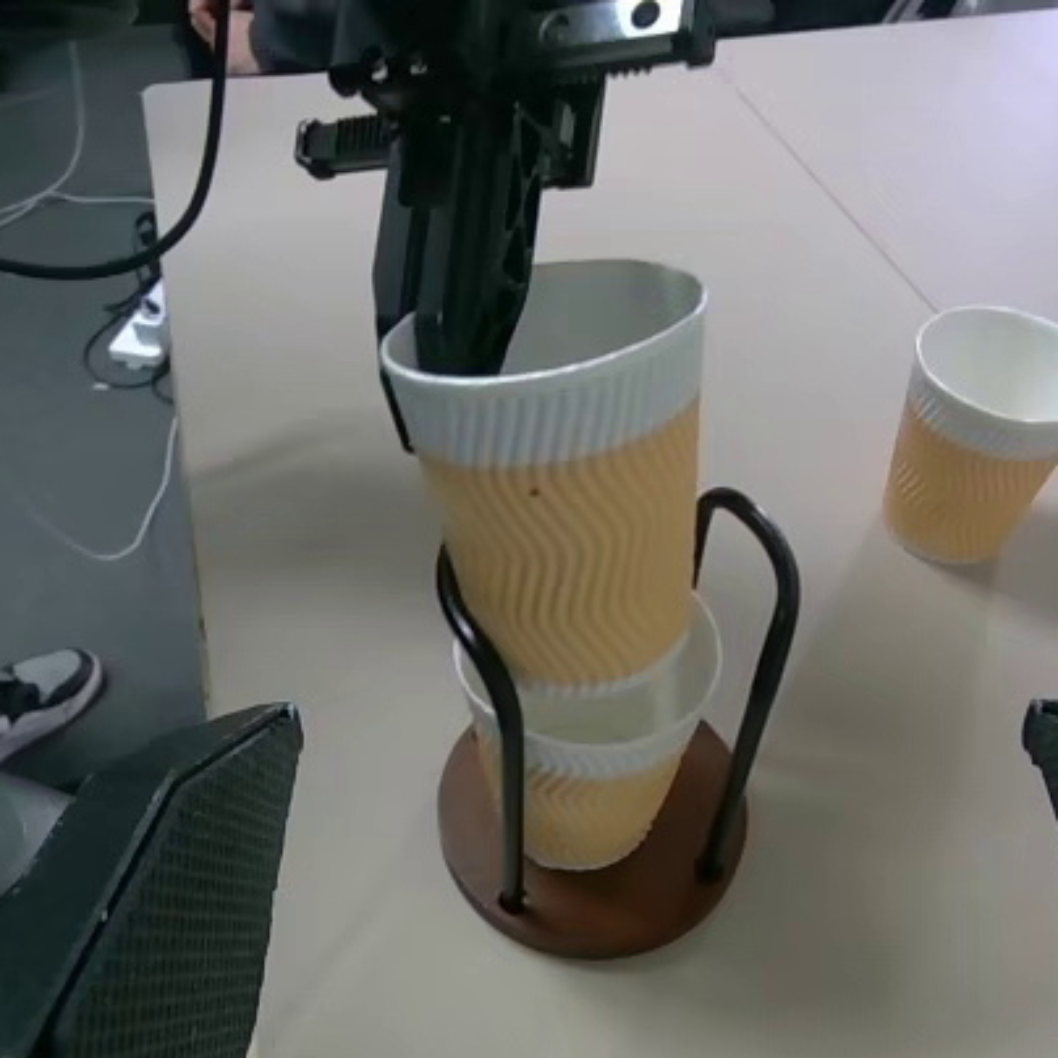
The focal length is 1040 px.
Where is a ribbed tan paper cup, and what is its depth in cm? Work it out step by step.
Location: (1006, 386)
Edge pixels: (894, 536), (1043, 320)
Size in pixels = √((1043 − 894)² + (536 − 320)²) = 262 px
Real size ≈ 10.0 cm
Distance = focal length × real size / size in pixels = 1040 × 10.0 / 262 = 39.7 cm
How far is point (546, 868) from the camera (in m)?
0.330
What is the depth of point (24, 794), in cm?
45.5
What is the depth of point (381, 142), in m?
0.246
